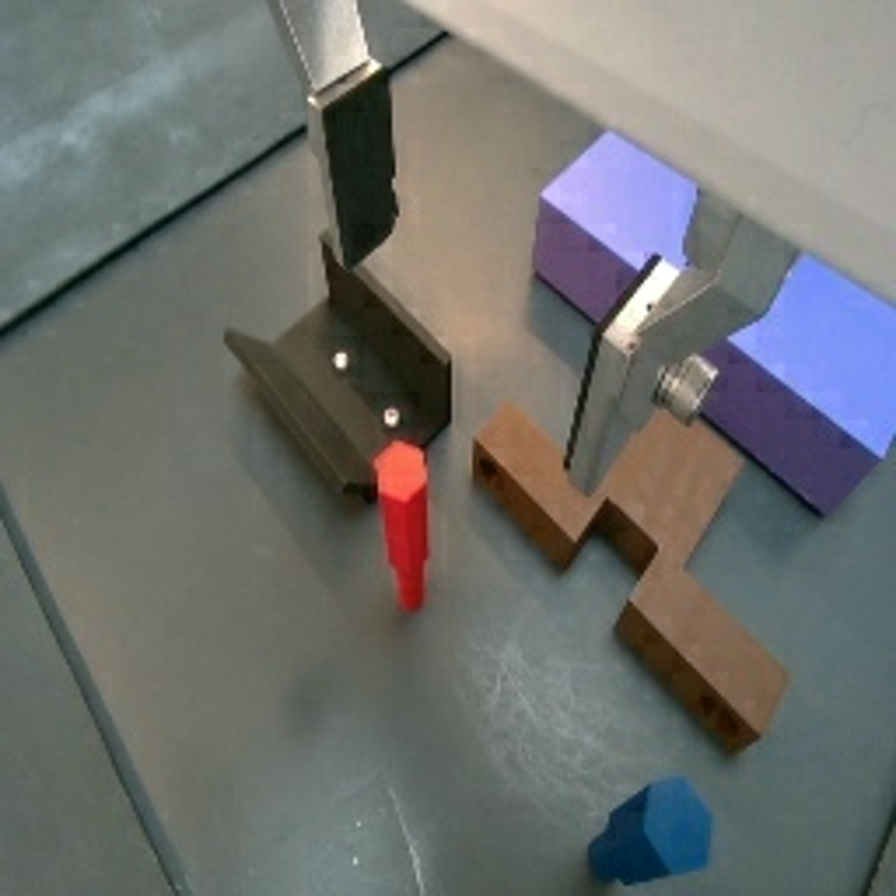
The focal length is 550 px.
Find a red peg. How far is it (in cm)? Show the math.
Pixel: (407, 526)
Edges: (385, 528), (427, 524)
Size in the image = √((427 - 385)² + (528 - 524)²) = 42 px
True size ≈ 1.8 cm
Depth = focal length · true size / size in the image = 550 · 1.8 / 42 = 23.6 cm
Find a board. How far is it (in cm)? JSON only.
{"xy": [624, 218], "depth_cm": 36.3}
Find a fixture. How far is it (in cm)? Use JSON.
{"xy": [344, 386], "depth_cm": 36.2}
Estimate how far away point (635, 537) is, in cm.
30.0
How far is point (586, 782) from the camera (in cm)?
26.8
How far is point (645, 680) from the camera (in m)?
0.29
